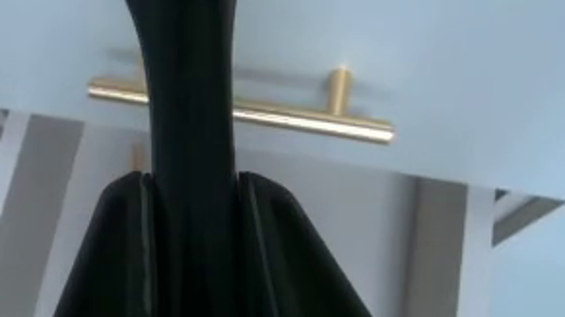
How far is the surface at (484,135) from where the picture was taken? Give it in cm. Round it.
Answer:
37 cm
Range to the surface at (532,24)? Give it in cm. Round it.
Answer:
28 cm
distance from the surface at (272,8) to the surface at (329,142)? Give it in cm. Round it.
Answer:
13 cm
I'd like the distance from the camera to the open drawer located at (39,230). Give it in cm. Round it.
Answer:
53 cm
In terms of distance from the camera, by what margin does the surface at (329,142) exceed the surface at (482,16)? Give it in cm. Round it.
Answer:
12 cm
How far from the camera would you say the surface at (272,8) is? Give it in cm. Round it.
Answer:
28 cm
